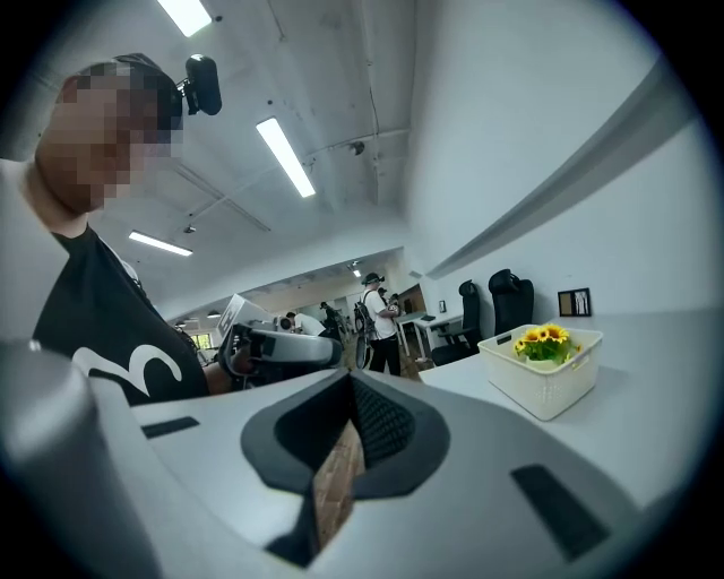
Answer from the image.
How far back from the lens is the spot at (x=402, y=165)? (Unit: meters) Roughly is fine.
2.21
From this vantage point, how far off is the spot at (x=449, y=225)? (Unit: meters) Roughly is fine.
1.61
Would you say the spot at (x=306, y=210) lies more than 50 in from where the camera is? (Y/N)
Y.
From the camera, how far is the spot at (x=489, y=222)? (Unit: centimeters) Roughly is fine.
102
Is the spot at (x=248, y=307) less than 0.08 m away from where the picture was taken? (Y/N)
N.
